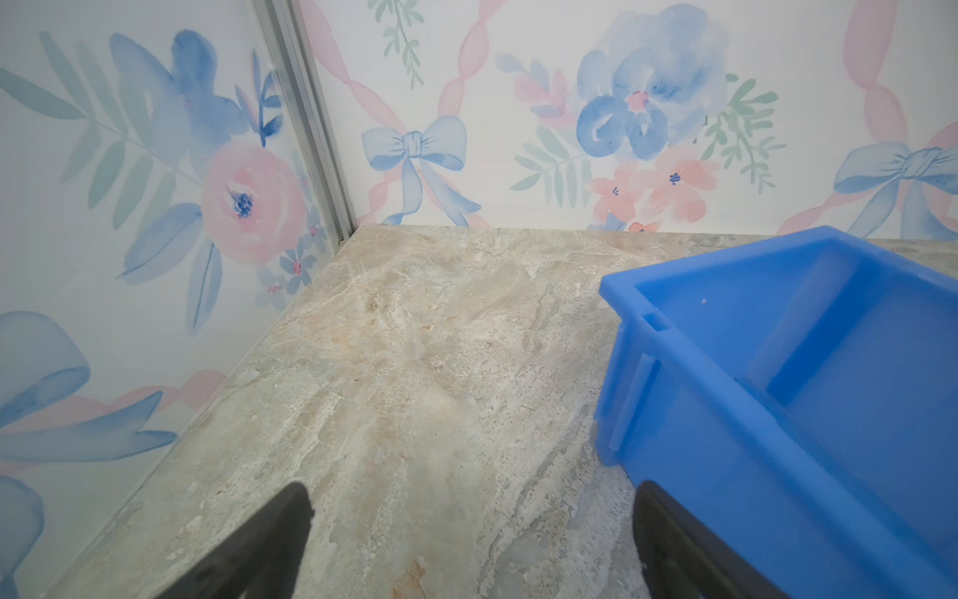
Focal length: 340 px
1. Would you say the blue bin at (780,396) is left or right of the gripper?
right
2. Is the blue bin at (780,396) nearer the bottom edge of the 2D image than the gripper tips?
no
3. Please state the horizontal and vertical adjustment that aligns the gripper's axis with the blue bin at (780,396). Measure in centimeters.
right 22, then down 7
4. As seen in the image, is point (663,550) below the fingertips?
yes
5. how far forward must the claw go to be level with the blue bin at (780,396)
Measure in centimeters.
12
